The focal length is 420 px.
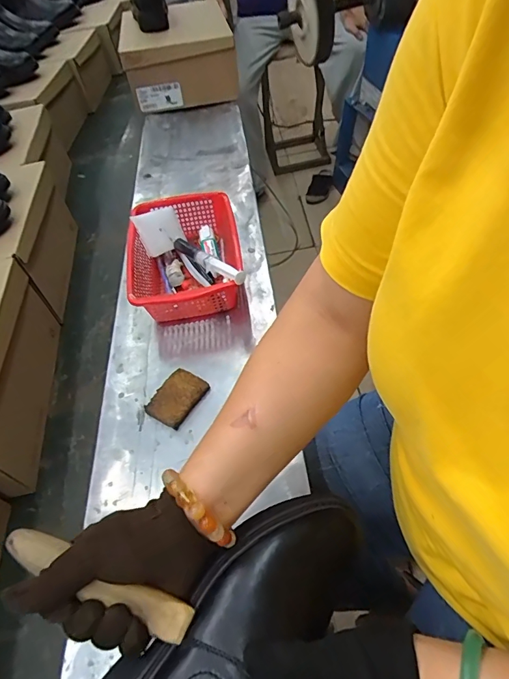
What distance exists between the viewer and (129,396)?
513mm

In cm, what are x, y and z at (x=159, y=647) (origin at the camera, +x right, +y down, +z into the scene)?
(-6.4, 20.8, 28.7)

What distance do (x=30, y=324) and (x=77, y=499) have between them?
265 millimetres

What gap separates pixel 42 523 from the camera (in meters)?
0.46

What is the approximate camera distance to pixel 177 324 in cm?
58.3

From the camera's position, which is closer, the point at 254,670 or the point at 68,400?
the point at 254,670

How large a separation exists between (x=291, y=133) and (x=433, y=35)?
2.51m

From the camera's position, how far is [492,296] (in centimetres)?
18.0

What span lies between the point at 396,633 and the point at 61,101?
1164 mm

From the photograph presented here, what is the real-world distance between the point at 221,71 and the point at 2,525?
3.287 feet

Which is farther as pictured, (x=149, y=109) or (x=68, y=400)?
(x=149, y=109)

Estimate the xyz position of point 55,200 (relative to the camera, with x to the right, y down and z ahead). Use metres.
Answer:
(-0.347, -0.243, 0.740)

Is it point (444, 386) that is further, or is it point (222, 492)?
point (222, 492)

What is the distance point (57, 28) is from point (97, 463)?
1247 mm

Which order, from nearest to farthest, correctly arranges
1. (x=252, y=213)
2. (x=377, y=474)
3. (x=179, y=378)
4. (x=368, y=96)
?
(x=377, y=474), (x=179, y=378), (x=252, y=213), (x=368, y=96)

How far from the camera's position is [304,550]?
321 mm

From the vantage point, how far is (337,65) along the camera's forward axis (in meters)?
1.65

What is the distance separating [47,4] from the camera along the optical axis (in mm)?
1104

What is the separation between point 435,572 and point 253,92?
186.3 cm

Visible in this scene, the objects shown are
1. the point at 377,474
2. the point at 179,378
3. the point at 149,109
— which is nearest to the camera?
the point at 377,474

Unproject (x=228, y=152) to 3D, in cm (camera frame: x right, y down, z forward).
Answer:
(-5.4, -39.3, 89.1)

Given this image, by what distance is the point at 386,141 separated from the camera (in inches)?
9.01

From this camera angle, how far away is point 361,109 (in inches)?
64.50
